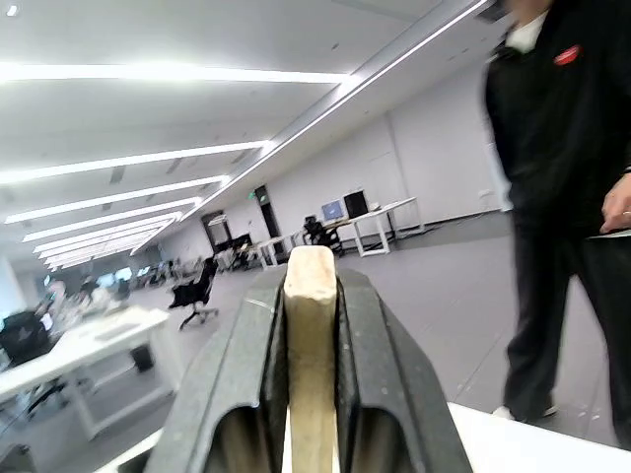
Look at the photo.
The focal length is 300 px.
Point (253, 353) to point (532, 261), how far, in inches? -> 43.8 in.
Which would the camera see as farther away: point (515, 194) or point (325, 320)? -> Point (515, 194).
Measure how far point (325, 320) and point (341, 272) are from each other. Use inches. -> 0.7 in.
